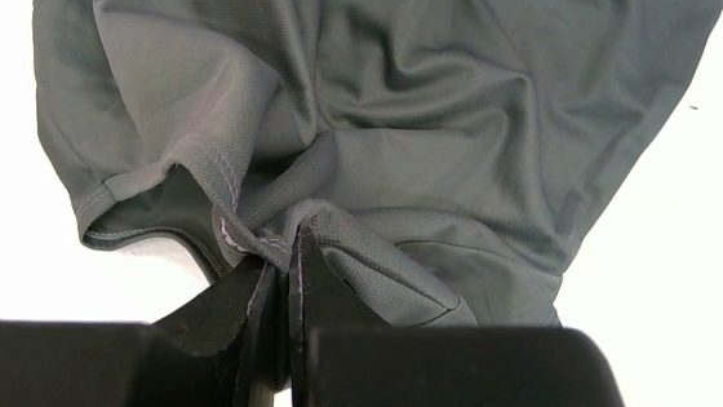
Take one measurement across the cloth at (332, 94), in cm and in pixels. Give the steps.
Real size ~ 35.1 cm
Endpoints: (38, 94), (682, 94)
Size in the image = 682 - 38 = 644 px
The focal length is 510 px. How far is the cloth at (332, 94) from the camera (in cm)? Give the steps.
Depth = focal length * real size / size in the image = 510 * 35.1 / 644 = 27.8 cm
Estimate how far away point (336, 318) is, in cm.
8.2
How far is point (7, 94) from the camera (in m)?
0.290
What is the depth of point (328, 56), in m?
0.268
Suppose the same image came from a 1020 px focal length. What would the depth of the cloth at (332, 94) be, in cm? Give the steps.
Depth = focal length * real size / size in the image = 1020 * 35.1 / 644 = 55.6 cm
